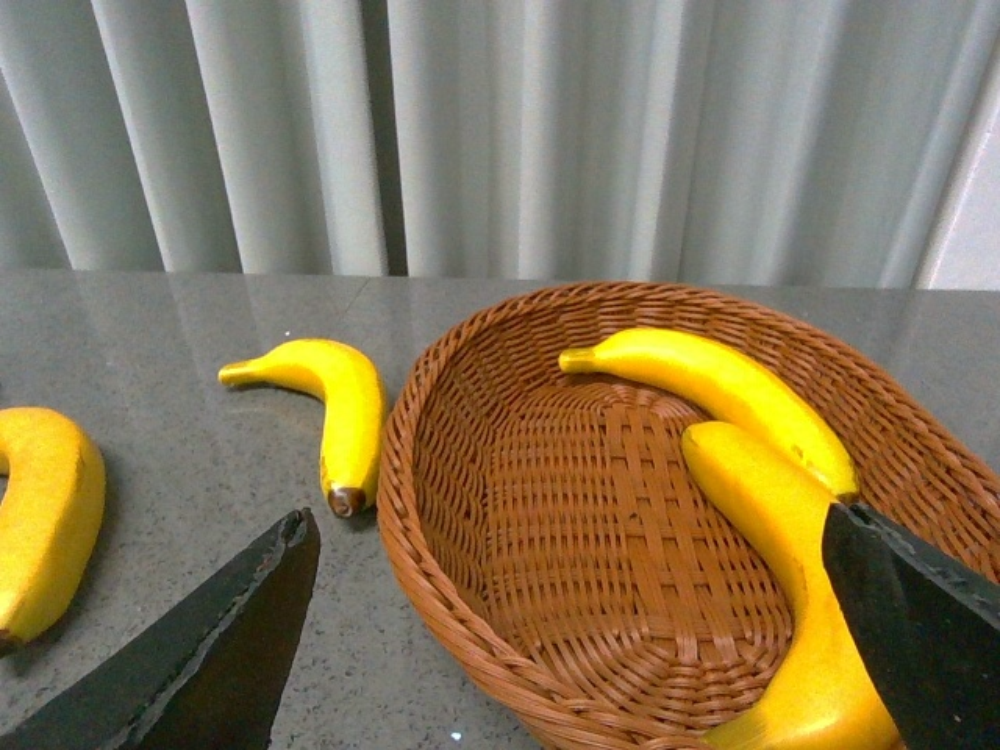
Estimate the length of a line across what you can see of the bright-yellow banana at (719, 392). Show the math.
True span ≈ 15.7 cm
Edges: (605, 340), (844, 449)
Apparent span = √((844 - 605)² + (449 - 340)²) = 263 px
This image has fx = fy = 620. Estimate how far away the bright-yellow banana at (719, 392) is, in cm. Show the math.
Depth = focal length × true span / apparent span = 620 × 15.7 / 263 = 37.0 cm
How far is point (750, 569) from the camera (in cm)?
28.2
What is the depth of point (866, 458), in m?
0.32
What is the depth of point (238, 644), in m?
0.07
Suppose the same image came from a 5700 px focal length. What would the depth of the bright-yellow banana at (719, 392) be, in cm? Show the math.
Depth = focal length × true span / apparent span = 5700 × 15.7 / 263 = 340.3 cm
